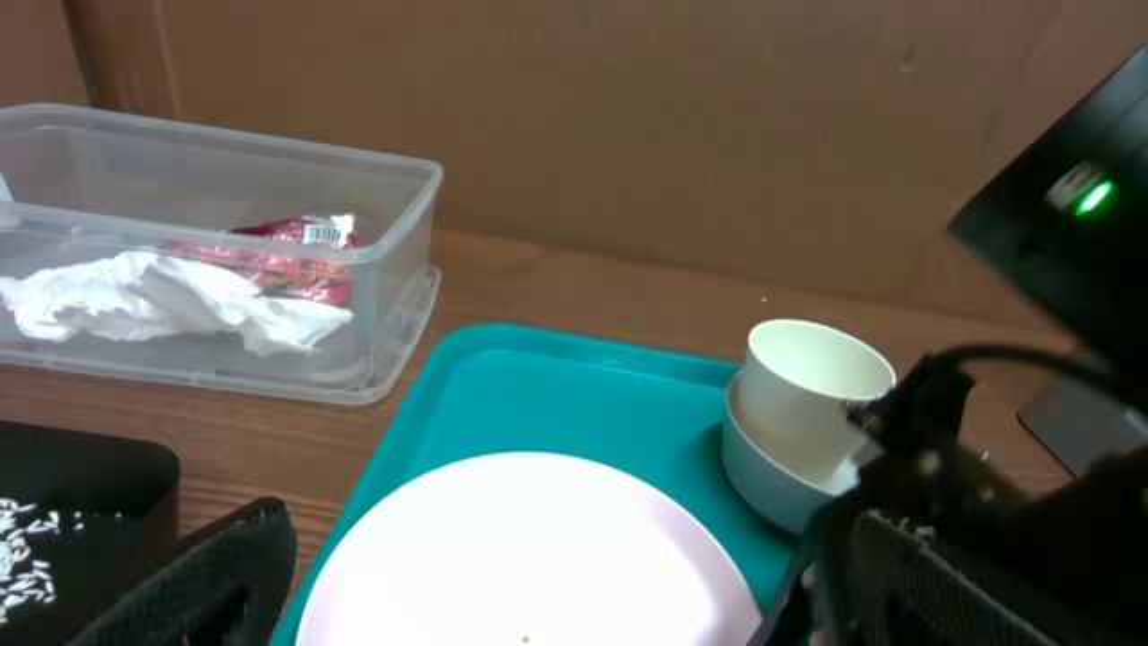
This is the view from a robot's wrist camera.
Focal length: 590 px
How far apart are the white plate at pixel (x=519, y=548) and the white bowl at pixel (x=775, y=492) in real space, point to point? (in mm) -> 136
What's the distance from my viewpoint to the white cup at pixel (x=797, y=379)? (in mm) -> 331
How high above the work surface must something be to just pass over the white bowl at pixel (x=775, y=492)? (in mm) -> 43
